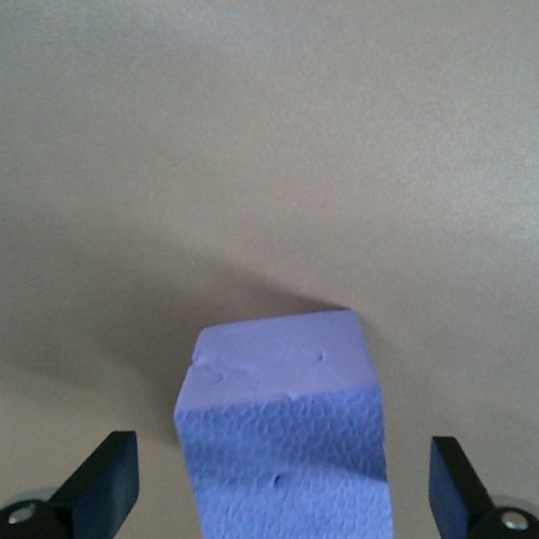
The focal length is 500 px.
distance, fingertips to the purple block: 0.04 m.
